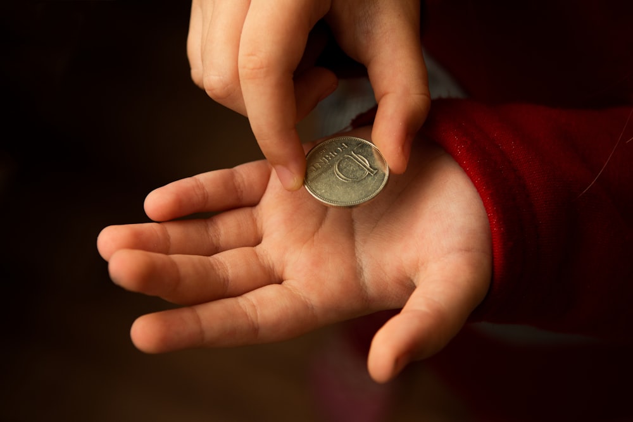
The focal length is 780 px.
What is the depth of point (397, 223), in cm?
23.0
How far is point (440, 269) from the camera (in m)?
0.209
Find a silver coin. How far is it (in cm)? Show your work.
Position in the image: (345, 171)
Edges: (306, 174), (388, 169)
Apparent span = √((388 - 306)² + (174 - 169)²) = 82 px
Real span ≈ 2.5 cm
Distance = focal length × real span / apparent span = 780 × 2.5 / 82 = 23.8 cm
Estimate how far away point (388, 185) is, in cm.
23.7
